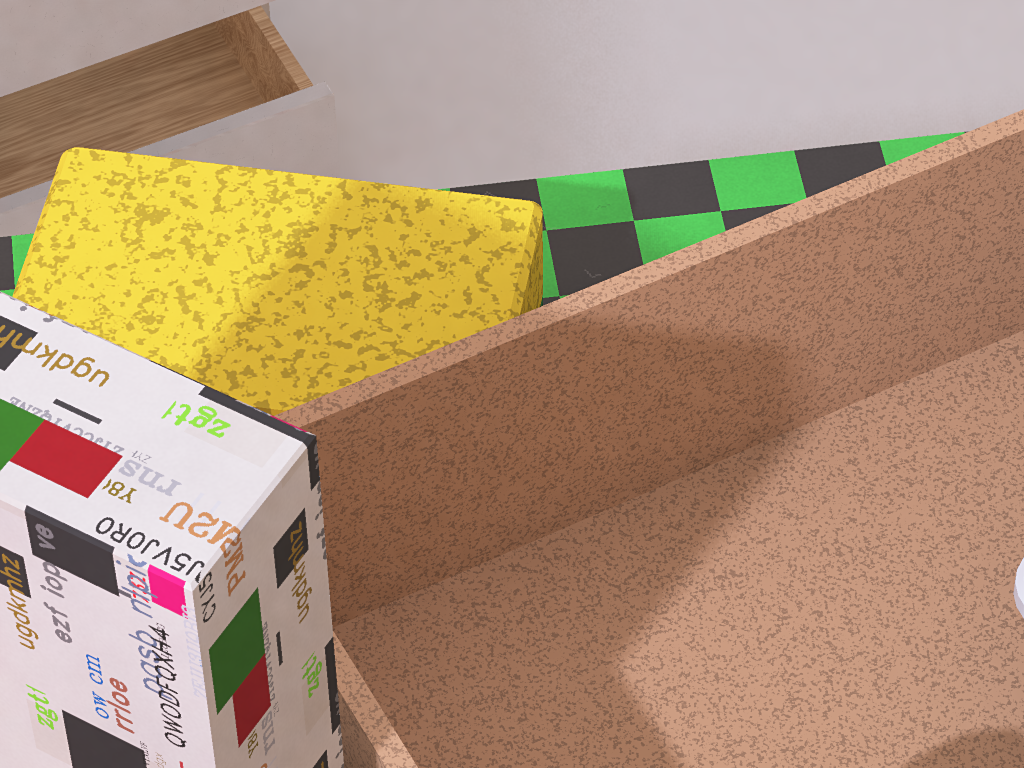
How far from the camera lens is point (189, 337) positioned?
796 mm

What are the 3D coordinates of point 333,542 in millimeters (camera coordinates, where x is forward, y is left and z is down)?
(765, 38, 34)

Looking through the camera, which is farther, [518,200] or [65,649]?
[518,200]

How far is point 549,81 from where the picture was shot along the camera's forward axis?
81.88 inches

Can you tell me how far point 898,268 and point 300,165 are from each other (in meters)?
1.199

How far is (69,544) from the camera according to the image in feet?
1.934

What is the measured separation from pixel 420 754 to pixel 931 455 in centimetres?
14.1

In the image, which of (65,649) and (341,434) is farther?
(341,434)

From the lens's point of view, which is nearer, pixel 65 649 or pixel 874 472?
pixel 65 649

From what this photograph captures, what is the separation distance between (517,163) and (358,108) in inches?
4.03

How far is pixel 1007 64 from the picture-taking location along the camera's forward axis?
2084mm

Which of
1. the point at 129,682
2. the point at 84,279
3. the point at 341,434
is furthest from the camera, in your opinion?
the point at 84,279

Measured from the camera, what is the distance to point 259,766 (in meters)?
0.636

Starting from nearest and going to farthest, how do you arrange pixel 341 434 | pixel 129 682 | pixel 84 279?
1. pixel 129 682
2. pixel 341 434
3. pixel 84 279

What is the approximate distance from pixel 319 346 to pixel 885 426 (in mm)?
133

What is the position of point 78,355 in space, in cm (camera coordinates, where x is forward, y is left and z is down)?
(61.0, 7.4, -0.5)

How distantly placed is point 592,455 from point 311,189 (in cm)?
9.5

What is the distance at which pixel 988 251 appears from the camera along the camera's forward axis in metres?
0.810

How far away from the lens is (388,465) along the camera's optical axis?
75.5 centimetres

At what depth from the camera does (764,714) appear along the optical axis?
0.771 m

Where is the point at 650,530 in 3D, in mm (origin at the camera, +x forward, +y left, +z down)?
(804, -31, 33)

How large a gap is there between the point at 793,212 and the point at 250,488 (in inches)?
8.34

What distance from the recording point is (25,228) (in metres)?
1.908
